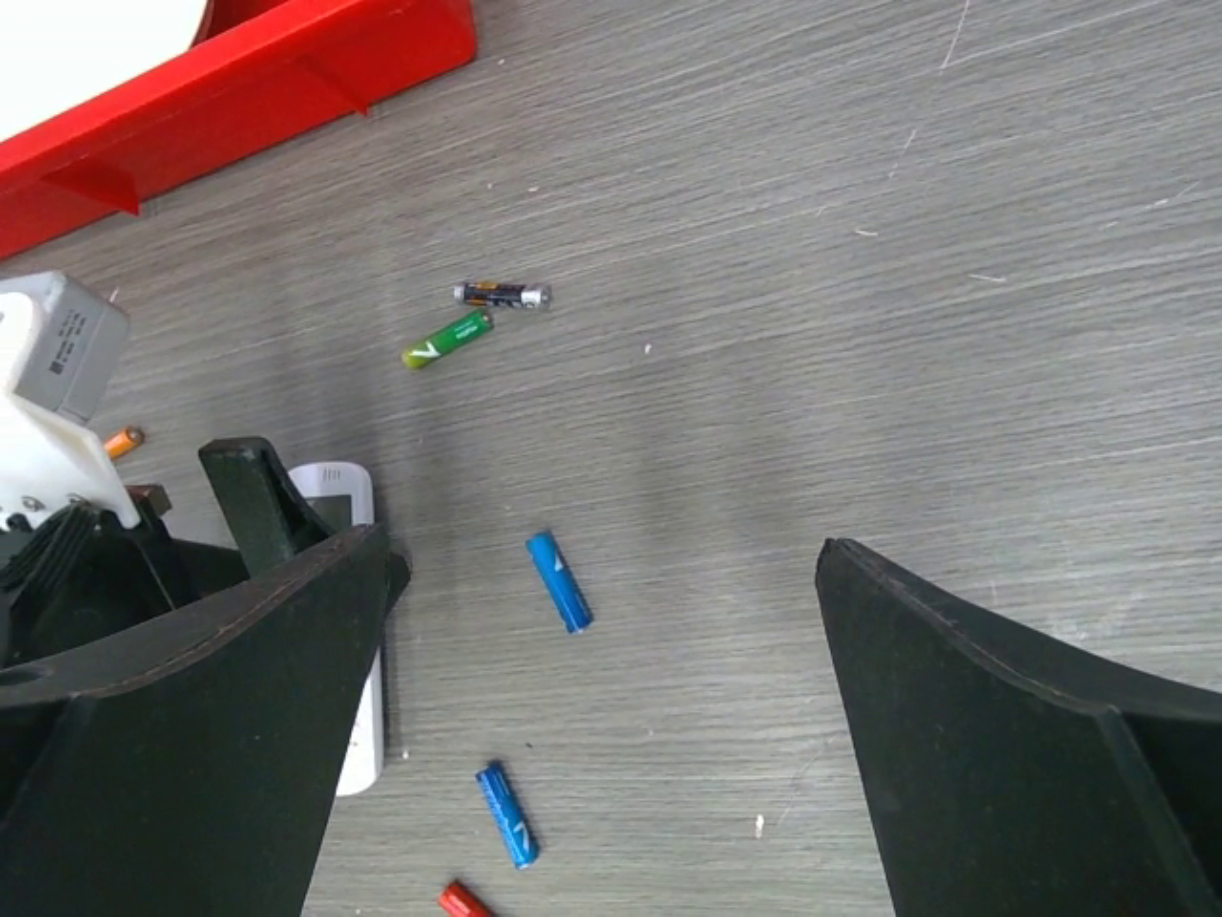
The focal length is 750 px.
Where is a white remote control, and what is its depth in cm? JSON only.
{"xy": [337, 488], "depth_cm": 33.0}
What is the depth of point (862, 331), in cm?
28.6
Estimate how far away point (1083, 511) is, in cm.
26.1
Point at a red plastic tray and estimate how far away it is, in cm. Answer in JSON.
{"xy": [277, 67], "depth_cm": 30.1}
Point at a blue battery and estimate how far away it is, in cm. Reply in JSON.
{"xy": [545, 553], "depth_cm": 31.2}
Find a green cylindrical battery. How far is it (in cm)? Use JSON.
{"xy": [461, 333], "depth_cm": 32.8}
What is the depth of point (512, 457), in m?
0.33
